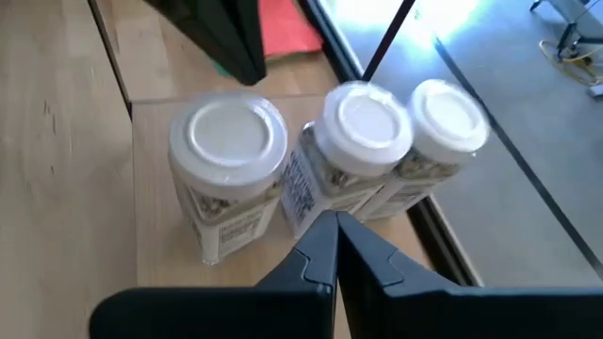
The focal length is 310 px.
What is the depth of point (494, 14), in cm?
238.8
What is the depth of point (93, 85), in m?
0.282
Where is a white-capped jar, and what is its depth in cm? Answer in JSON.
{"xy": [450, 126], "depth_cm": 15.0}
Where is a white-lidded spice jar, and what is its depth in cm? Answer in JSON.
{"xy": [229, 131], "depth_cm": 11.7}
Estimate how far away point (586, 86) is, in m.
2.214
